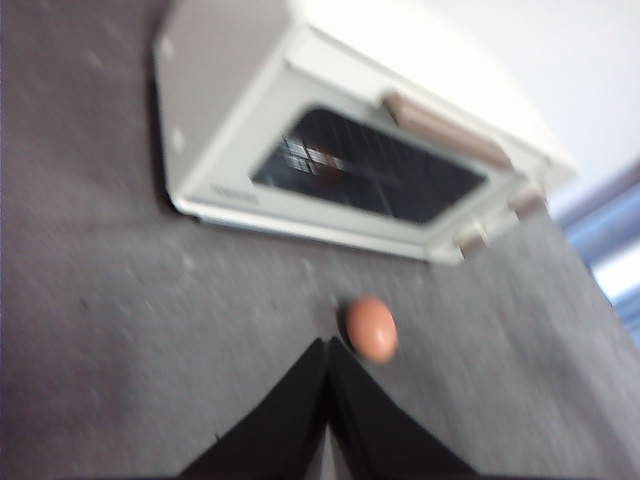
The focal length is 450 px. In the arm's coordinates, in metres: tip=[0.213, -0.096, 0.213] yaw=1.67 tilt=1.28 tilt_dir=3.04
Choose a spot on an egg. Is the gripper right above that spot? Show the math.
Egg: at (372, 332)
Where the gripper would land: below the picture
Offset right in the picture ≈ 0.152 m
Offset up in the picture ≈ 0.177 m
Picture right, in the arm's axes = (cos(yaw), sin(yaw)) = (cos(1.67), sin(1.67)) = (-0.099, 0.995)
Picture up, in the arm's axes = (-sin(yaw), cos(yaw)) = (-0.995, -0.099)
Move = offset right × picture right + offset up × picture up = 0.152 × (-0.099, 0.995) + 0.177 × (-0.995, -0.099) = (-0.191, 0.134) m
Goal = tip + move = (0.213, -0.096) + (-0.191, 0.134) = (0.022, 0.038) m
Distance to move = √((-0.191)² + 0.134²) = 0.233 m
Lined up (within 0.02 m)? 0.233 ≥ 0.02, so no
